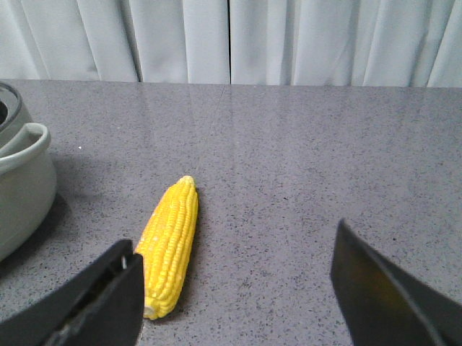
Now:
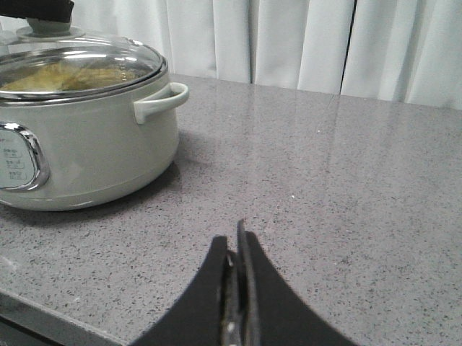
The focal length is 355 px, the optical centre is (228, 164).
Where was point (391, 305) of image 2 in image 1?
[289, 324]
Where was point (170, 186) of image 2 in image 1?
[54, 234]
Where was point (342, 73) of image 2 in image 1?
[229, 62]
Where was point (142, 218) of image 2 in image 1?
[24, 285]
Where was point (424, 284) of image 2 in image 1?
[317, 291]
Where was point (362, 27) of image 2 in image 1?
[239, 15]
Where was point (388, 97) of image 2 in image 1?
[276, 81]
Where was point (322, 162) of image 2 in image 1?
[218, 169]
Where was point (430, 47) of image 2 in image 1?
[304, 31]
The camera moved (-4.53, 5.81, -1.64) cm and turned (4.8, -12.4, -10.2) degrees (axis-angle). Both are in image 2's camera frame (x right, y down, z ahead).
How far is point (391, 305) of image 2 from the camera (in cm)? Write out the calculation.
In image 1: (289, 324)
Lens distortion: small
Corrected for the turn = (289, 324) rotated by (-4.8, 12.4, 10.2) degrees = (341, 388)
Disparity in y = 388 − 305 = 83 px
Pixels from centre = 388 − 164 = 224 px
Depth = (focal length × move down − pixels from centre × move ahead) ÷ disparity = (355 × 5.81 − 224 × (-1.64)) ÷ 83 = (2062.55 − (-367.36)) ÷ 83 = 2429.91 ÷ 83 = 29.3 cm
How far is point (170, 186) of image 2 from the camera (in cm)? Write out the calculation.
In image 1: (54, 234)
Lens distortion: small
Corrected for the turn = (54, 234) rotated by (-4.8, 12.4, 10.2) degrees = (128, 235)
Disparity in y = 235 − 186 = 49 px
Pixels from centre = 235 − 164 = 71 px
Depth = (focal length × move down − pixels from centre × move ahead) ÷ disparity = (355 × 5.81 − 71 × (-1.64)) ÷ 49 = (2062.55 − (-116.44)) ÷ 49 = 2178.99 ÷ 49 = 44.5 cm
